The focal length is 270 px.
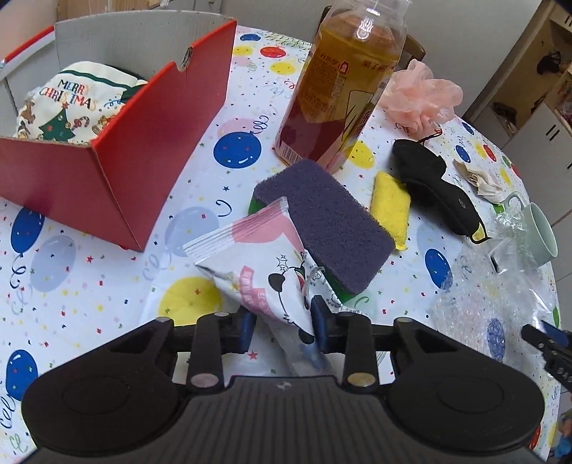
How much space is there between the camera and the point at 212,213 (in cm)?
20.6

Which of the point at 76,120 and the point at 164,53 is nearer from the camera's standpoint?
the point at 76,120

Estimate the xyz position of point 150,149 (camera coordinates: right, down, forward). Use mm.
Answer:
(-81, -54, 143)

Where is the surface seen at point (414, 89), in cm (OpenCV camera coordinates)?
(17.8, -20.1, 29.1)

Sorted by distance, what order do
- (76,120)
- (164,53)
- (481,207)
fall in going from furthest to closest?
(481,207) → (164,53) → (76,120)

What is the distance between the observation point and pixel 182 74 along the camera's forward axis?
0.15m

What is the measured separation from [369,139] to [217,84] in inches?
7.60

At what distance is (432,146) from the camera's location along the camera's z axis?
0.35m

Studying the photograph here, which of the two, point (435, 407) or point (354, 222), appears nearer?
point (435, 407)

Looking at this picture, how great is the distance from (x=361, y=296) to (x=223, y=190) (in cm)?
14.3

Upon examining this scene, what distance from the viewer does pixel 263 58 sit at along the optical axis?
35.5 cm

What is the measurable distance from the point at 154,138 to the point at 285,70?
0.29 meters

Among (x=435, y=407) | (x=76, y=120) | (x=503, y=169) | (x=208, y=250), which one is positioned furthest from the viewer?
(x=503, y=169)

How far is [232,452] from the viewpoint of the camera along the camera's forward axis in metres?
0.04

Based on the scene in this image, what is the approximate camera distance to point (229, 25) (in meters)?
0.18

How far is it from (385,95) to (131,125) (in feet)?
1.11

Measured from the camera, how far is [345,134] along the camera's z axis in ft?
0.66

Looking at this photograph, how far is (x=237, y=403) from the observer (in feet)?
0.16

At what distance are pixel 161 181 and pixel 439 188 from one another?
260mm

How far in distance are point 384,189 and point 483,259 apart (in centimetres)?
16.8

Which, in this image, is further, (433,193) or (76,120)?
(433,193)

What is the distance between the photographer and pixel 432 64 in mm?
872

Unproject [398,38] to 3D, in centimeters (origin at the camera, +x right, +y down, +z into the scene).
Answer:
(8.1, -13.9, 13.5)
